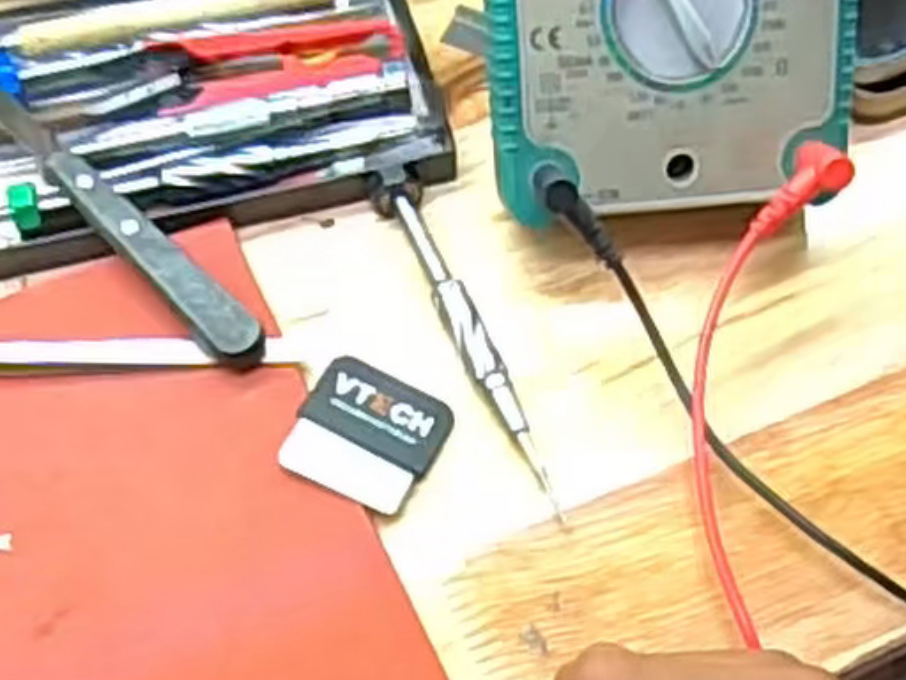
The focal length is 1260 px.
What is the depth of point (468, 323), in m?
0.37
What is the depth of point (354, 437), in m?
0.35
